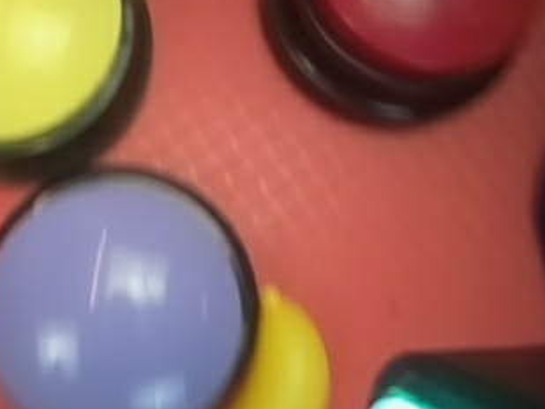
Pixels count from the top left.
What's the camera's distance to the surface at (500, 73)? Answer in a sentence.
It's roughly 19.4 cm from the lens.
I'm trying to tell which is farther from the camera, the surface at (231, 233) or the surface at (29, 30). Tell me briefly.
The surface at (231, 233), by depth.
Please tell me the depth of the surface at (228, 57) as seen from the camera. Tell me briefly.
About 19.8 cm from the camera.
